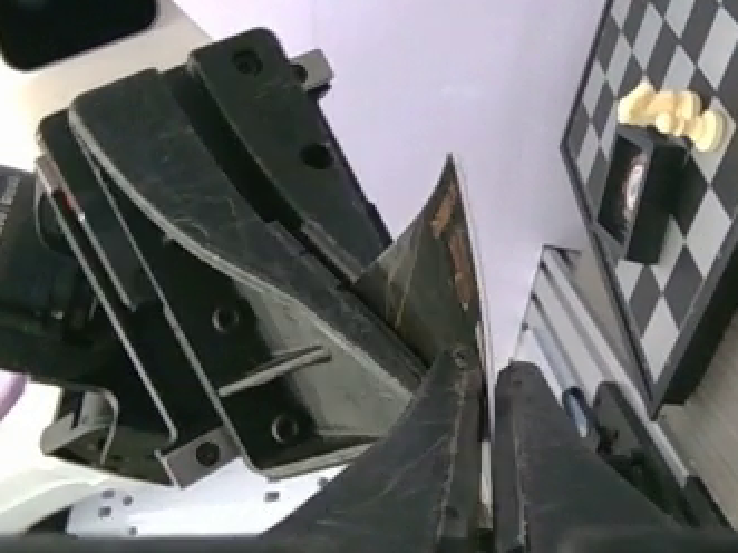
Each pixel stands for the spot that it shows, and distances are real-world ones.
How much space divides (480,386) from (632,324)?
0.456m

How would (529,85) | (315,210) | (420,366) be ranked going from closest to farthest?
(420,366), (315,210), (529,85)

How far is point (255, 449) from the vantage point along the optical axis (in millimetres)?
237

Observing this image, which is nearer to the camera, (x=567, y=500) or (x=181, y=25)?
(x=567, y=500)

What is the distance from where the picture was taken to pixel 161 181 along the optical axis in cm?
22.6

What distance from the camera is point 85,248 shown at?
25.4 centimetres

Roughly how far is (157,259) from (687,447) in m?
0.366

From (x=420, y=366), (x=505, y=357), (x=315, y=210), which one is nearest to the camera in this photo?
(x=420, y=366)

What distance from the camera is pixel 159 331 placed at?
0.832ft

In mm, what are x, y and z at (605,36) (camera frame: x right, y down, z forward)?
(173, -175, 685)

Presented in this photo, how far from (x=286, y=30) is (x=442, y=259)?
1.920 feet

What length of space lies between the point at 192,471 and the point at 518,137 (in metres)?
0.565

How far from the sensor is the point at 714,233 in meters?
0.471

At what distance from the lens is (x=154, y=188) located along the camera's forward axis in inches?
8.86

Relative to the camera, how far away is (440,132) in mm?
761

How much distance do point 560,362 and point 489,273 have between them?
11.6cm

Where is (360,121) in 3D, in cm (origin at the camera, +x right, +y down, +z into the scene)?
(-0.4, -12.0, 75.7)

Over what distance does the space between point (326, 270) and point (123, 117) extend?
0.214 ft

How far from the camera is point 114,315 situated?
0.824ft

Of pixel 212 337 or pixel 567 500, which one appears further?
pixel 212 337

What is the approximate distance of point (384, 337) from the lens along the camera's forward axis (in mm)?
187

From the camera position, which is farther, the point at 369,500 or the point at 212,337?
the point at 212,337

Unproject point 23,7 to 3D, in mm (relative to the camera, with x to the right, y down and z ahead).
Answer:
(-83, -66, 248)
